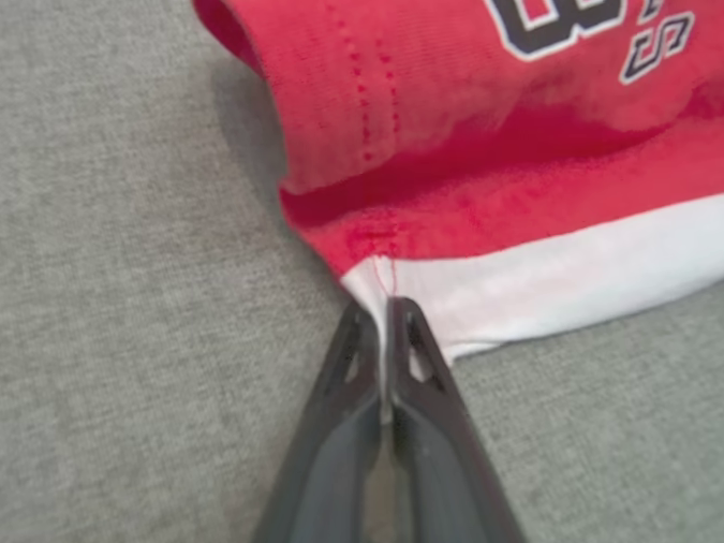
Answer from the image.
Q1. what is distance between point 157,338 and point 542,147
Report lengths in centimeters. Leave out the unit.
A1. 8.6

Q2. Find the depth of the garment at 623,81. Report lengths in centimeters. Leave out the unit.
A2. 10.9

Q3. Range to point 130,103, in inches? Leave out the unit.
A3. 4.6

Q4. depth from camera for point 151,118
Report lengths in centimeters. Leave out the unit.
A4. 11.6

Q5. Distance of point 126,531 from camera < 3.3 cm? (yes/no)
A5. no

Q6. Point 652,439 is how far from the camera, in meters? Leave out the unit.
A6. 0.101

